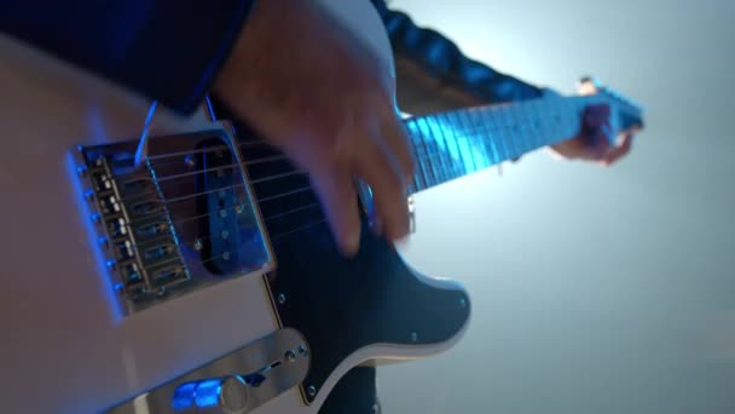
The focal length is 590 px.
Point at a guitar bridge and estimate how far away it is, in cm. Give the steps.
Location: (173, 217)
Opposite edges: (81, 171), (272, 260)
Span in the image = √((272 - 81)² + (260 - 171)²) = 211 px
Real span ≈ 9.7 cm
Depth = focal length × real span / span in the image = 590 × 9.7 / 211 = 27.1 cm
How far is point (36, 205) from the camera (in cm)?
22.5
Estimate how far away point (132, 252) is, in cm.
24.5
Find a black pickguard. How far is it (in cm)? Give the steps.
Location: (336, 279)
Opposite edges: (215, 107), (409, 344)
Span in the image = √((409 - 215)² + (344 - 107)²) = 306 px
Real span ≈ 17.5 cm
Depth = focal length × real span / span in the image = 590 × 17.5 / 306 = 33.7 cm
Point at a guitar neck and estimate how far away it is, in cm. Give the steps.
Location: (487, 136)
Opposite edges: (417, 155), (589, 99)
Span in the image = √((589 - 417)² + (155 - 99)²) = 181 px
Real span ≈ 15.2 cm
Depth = focal length × real span / span in the image = 590 × 15.2 / 181 = 49.5 cm
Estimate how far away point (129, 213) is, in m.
0.247
